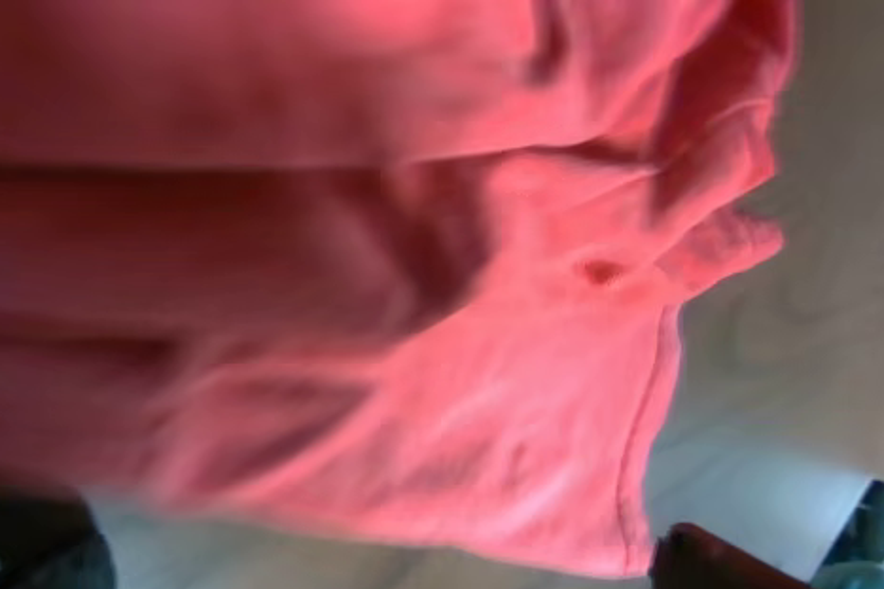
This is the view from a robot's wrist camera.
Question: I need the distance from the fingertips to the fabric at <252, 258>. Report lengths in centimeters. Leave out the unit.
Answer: 5

